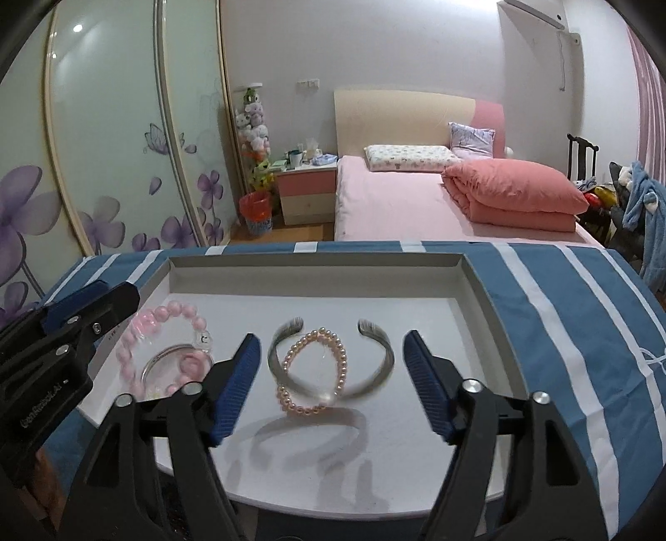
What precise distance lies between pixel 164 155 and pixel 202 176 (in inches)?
15.58

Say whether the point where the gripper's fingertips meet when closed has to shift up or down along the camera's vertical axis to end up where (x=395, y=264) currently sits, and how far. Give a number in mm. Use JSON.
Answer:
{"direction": "up", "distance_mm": 41}

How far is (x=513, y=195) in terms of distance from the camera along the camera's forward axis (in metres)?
0.840

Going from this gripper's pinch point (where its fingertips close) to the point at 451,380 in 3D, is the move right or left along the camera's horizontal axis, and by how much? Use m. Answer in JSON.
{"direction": "right", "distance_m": 0.040}

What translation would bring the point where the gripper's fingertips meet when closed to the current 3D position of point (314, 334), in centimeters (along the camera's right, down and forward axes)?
(-1.6, 1.5, 7.2)

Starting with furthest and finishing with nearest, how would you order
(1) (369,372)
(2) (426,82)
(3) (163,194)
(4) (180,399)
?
(2) (426,82), (3) (163,194), (1) (369,372), (4) (180,399)

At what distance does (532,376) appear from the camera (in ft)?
0.470

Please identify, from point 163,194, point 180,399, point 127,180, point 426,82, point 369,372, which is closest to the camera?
point 180,399

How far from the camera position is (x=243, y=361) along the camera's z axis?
0.095 meters

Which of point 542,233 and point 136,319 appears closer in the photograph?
point 136,319

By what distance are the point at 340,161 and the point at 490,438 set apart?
1983 millimetres

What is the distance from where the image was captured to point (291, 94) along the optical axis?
169.7 cm

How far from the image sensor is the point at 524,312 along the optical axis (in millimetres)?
197

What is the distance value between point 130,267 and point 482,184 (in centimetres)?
114.5

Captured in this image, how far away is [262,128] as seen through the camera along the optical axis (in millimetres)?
1729

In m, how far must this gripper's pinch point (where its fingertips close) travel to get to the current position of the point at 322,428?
0.064

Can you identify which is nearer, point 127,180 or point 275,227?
point 127,180

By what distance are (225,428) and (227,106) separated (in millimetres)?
2302

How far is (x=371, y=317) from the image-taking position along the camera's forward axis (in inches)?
8.49

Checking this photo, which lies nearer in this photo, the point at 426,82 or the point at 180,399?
the point at 180,399

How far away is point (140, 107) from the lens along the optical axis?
2.702ft

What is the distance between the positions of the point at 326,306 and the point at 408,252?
9.1 centimetres

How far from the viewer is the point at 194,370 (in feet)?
0.551

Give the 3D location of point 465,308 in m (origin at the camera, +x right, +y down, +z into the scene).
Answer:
(0.118, 0.034, 0.205)

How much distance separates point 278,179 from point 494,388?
190.9 cm

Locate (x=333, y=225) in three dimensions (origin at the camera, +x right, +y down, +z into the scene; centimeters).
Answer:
(0.6, -33.7, 194.1)

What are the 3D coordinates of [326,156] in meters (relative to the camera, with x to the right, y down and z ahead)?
(-0.046, -0.889, 1.882)
